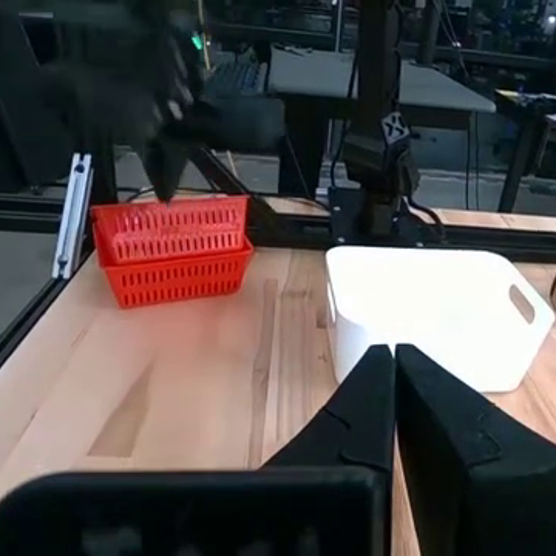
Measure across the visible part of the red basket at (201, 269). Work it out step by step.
True size ≈ 15.4 cm
Edge pixels: (99, 258), (250, 245)
Size in the image = sqrt((250 - 99)^2 + (258 - 245)^2) = 152 px
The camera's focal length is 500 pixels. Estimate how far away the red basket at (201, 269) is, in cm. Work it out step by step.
Depth = focal length * true size / size in the image = 500 * 15.4 / 152 = 50.7 cm
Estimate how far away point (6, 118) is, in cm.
262.7
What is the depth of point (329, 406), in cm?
7.4
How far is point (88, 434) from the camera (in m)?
0.378
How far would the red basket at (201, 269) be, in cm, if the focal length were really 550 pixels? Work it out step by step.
Depth = focal length * true size / size in the image = 550 * 15.4 / 152 = 55.7 cm
